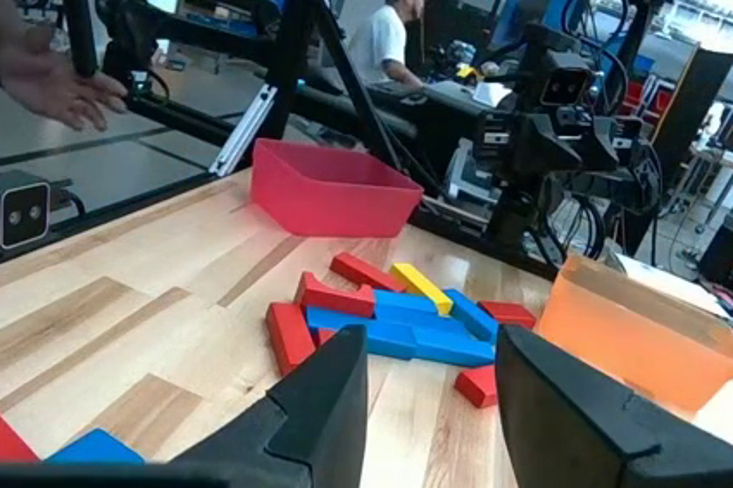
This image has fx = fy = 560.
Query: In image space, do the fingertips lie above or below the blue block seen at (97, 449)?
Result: Above
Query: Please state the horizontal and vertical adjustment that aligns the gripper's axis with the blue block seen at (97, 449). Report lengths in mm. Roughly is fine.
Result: Left 136 millimeters and down 111 millimeters
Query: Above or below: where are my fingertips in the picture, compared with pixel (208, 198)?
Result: Below
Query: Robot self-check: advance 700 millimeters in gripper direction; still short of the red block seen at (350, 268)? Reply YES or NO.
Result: NO
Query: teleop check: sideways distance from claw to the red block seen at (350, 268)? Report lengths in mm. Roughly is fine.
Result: Left 38 millimeters
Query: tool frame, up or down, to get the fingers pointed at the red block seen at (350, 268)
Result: Down
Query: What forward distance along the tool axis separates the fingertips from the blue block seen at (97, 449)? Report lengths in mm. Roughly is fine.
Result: 104 millimeters
